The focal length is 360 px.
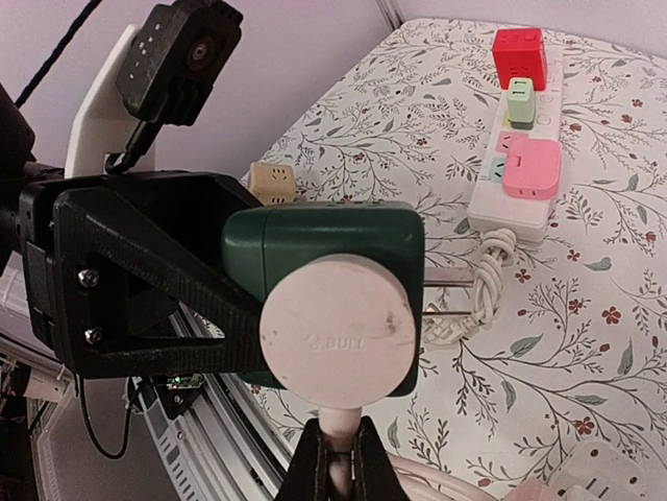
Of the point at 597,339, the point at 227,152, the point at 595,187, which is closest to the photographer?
the point at 597,339

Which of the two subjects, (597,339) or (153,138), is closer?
(153,138)

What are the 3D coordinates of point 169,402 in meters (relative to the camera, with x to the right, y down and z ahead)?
(-0.212, 0.196, 0.394)

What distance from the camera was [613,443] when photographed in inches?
7.41

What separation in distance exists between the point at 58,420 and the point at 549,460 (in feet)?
2.724

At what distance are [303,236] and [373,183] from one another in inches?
14.44

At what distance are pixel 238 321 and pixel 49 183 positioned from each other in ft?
0.282

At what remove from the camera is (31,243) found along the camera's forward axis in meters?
0.093

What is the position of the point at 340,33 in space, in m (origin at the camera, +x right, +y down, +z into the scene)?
(0.011, -0.442, 0.641)

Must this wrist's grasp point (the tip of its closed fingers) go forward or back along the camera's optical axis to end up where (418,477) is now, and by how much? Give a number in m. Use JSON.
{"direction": "forward", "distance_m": 0.157}

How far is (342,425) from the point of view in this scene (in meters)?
0.082

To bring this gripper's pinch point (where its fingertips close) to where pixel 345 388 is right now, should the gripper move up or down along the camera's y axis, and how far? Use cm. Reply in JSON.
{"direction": "up", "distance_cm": 2.0}

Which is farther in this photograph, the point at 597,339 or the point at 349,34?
the point at 349,34

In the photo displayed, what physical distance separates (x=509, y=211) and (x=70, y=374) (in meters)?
0.795

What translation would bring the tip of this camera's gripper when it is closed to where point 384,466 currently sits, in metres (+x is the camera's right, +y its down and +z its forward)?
(0.009, -0.006, -0.026)

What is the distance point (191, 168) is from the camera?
579 mm

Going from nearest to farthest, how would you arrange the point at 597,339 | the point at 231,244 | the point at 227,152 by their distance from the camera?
1. the point at 231,244
2. the point at 597,339
3. the point at 227,152

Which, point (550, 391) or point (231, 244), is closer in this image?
point (231, 244)

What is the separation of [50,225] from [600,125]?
496 mm

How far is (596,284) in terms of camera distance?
25.7cm

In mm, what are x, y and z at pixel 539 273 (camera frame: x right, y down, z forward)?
(188, 23, 290)

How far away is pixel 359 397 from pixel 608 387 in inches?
10.36

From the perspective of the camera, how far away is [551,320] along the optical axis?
0.867 ft

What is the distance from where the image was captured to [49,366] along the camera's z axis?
52.2cm

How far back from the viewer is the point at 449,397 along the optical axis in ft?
0.904

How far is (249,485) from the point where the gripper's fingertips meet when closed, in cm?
30.0

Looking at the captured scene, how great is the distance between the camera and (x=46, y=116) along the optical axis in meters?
0.386
